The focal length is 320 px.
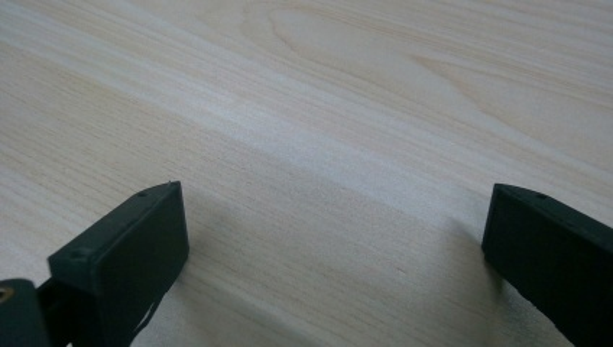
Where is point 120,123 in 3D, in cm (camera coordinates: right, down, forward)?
(-7.1, -1.9, 12.0)

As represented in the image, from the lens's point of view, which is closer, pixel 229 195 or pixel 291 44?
pixel 229 195

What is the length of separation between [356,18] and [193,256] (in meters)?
0.124

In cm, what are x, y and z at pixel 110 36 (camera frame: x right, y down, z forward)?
(-8.8, -6.2, 14.1)

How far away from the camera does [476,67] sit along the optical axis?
0.132 metres

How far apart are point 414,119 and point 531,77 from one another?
5.6 cm

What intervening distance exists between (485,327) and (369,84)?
0.092m

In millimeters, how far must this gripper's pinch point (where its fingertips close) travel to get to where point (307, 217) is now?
15

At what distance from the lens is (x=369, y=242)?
0.324 ft

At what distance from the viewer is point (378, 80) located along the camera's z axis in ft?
0.422

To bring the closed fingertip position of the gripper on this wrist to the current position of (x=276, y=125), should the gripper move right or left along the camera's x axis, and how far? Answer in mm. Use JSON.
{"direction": "left", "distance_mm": 20}

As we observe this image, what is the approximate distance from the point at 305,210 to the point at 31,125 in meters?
0.111

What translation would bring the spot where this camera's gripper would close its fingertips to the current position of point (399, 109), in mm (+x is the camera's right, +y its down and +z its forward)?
(28, -31, 10)

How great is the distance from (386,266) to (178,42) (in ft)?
0.415

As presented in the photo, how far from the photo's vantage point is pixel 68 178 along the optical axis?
0.358 ft

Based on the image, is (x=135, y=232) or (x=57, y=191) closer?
(x=135, y=232)

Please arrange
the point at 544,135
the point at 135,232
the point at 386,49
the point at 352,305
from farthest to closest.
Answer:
1. the point at 386,49
2. the point at 544,135
3. the point at 352,305
4. the point at 135,232

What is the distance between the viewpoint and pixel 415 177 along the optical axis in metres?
0.109

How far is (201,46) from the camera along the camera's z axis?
0.138m

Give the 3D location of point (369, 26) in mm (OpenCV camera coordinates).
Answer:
(29, -67, 143)

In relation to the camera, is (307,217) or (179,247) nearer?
(179,247)

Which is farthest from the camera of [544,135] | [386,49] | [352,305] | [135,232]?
[386,49]

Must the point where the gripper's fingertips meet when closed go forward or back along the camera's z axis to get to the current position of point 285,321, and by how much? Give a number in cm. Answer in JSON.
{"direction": "back", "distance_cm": 2.4}

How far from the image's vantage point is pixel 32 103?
12.4 cm

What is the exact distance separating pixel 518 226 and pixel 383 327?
4.4cm

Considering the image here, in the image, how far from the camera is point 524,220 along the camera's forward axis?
72 millimetres

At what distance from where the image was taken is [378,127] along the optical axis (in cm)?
11.8
